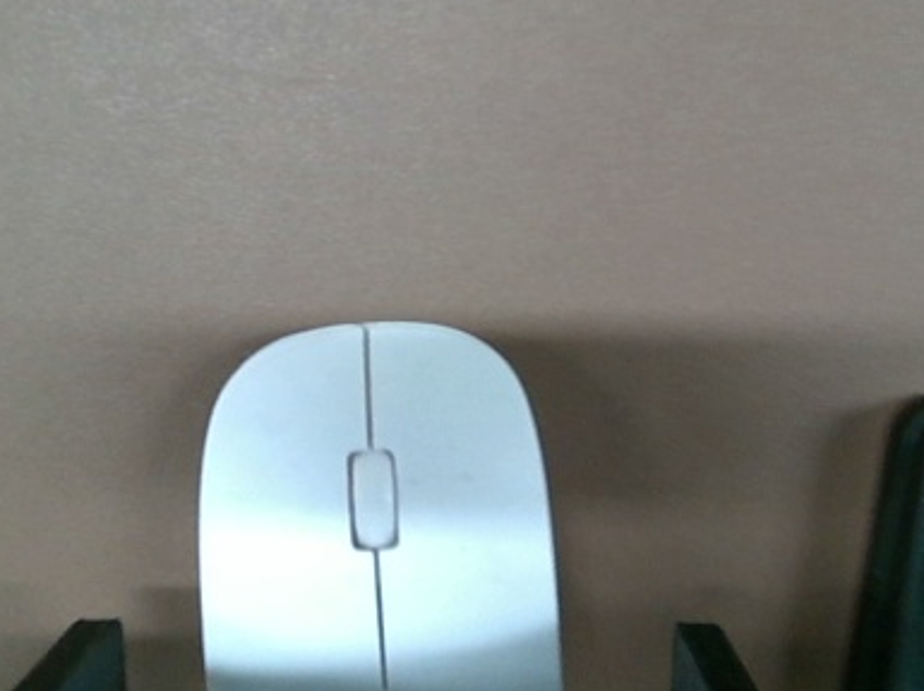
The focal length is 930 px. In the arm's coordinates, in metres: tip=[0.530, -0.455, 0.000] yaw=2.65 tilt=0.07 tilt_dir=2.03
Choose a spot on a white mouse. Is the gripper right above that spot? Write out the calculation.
White mouse: pixel (375, 598)
Going straight down, the gripper lands at: (400, 645)
Gap right in the image ≈ -0.004 m
Gap up in the image ≈ 0.015 m
Image right, in the arm's axes = (cos(yaw), sin(yaw)) = (cos(2.65), sin(2.65)) = (-0.882, 0.472)
Image up, in the arm's axes = (-sin(yaw), cos(yaw)) = (-0.472, -0.882)
Move = gap right × image right + gap up × image up = -0.004 × (-0.882, 0.472) + 0.015 × (-0.472, -0.882) = (-0.004, -0.015) m
Target = tip + move = (0.530, -0.455) + (-0.004, -0.015) = (0.526, -0.470) m
Distance to move = √((-0.004)² + (-0.015)²) = 0.016 m
Lined up (within 0.02 m)? 0.016 < 0.02, so yes
